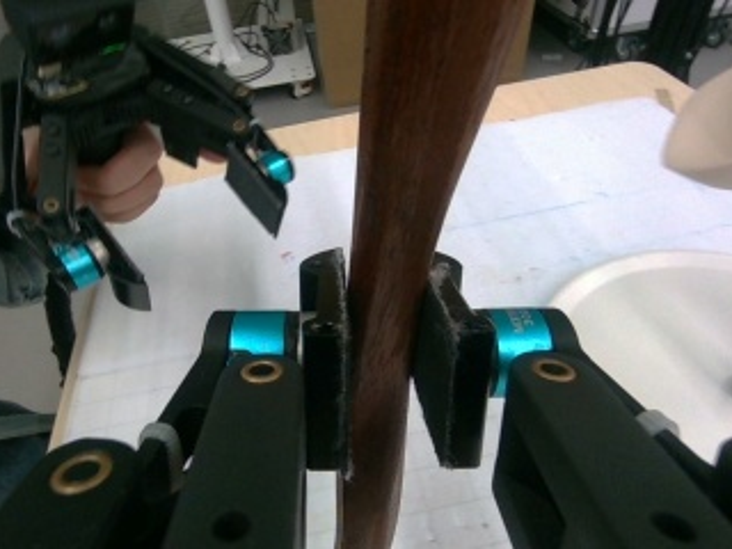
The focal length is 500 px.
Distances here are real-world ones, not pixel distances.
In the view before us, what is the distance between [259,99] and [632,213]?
5.765ft

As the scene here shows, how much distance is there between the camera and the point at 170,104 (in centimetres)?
21.6

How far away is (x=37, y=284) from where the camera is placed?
287mm

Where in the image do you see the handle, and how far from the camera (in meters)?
(412, 229), 0.079 meters

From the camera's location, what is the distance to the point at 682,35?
1154mm

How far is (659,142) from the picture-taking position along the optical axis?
1.431ft

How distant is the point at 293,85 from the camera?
6.158 feet

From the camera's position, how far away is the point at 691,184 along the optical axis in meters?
0.395

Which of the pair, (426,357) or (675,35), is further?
(675,35)

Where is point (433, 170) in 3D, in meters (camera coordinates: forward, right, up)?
(0.072, 0.009, 0.015)

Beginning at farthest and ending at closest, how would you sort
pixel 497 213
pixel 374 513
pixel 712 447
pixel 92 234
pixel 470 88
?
pixel 497 213, pixel 712 447, pixel 92 234, pixel 374 513, pixel 470 88

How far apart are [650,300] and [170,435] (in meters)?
0.307

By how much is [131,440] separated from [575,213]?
1.097 feet

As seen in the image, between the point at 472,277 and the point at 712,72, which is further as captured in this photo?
the point at 712,72

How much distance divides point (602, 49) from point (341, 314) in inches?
83.51

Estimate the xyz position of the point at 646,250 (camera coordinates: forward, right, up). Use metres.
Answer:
(0.347, 0.186, 0.016)

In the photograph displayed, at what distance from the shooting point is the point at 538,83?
0.561 m

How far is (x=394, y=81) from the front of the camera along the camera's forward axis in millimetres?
64
